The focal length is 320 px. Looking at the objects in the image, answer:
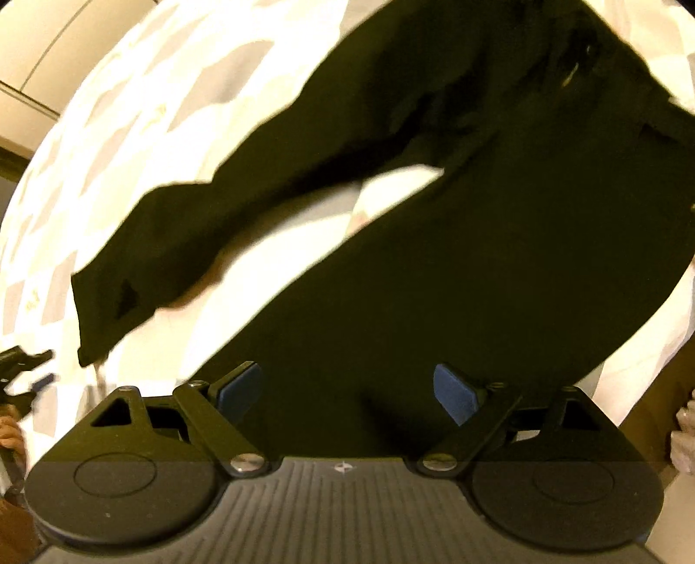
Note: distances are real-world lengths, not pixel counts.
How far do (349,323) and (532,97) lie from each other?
0.277 metres

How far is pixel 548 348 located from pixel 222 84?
1.858ft

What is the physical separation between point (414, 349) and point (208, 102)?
18.79 inches

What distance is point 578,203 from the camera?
0.213 meters

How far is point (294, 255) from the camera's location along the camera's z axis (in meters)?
0.316

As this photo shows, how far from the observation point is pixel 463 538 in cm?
3.6

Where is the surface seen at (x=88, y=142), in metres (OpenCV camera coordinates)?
(-0.638, -0.379, 0.557)

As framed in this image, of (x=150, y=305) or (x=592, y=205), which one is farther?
(x=150, y=305)

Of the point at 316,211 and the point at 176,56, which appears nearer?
the point at 316,211

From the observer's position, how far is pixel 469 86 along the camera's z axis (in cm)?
23.9

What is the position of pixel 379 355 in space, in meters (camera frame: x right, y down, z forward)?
(0.030, 0.051, 0.260)

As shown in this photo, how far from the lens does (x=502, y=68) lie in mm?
229

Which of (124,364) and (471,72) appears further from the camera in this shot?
(124,364)

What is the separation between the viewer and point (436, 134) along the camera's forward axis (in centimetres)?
26.4

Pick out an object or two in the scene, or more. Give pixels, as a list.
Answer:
- brownish floor (660, 390)

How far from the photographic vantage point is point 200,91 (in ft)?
1.437

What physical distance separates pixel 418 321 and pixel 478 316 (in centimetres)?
4.8

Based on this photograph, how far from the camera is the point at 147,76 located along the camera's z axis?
1.729 feet
